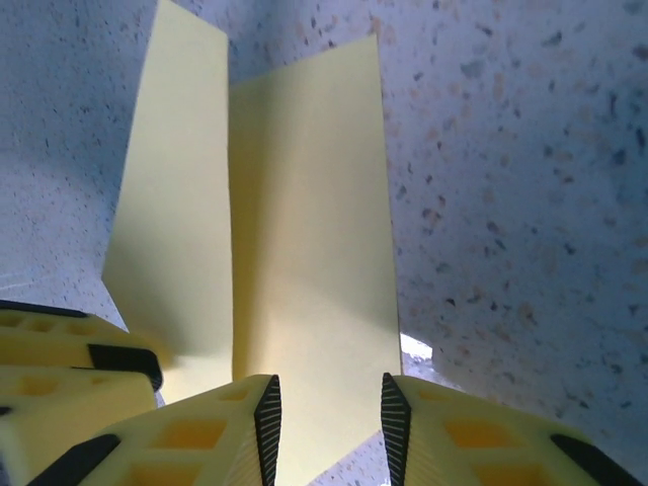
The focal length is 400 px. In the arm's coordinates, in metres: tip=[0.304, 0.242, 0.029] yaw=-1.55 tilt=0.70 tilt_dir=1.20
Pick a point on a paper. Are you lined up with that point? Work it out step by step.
Paper: pixel (316, 316)
Going straight down, the gripper lands at: (380, 357)
Gap right in the picture ≈ -0.023 m
Gap up in the picture ≈ 0.006 m
Picture right, in the arm's axes = (cos(yaw), sin(yaw)) = (cos(-1.55), sin(-1.55)) = (0.021, -1.000)
Picture up, in the arm's axes = (-sin(yaw), cos(yaw)) = (1.000, 0.021)
Move = gap right × picture right + gap up × picture up = -0.023 × (0.021, -1.000) + 0.006 × (1.000, 0.021) = (0.006, 0.023) m
Goal = tip + move = (0.304, 0.242) + (0.006, 0.023) = (0.310, 0.265) m
Distance to move = √(0.006² + 0.023²) = 0.024 m
Lined up (within 0.02 m)? 0.024 ≥ 0.02, so no
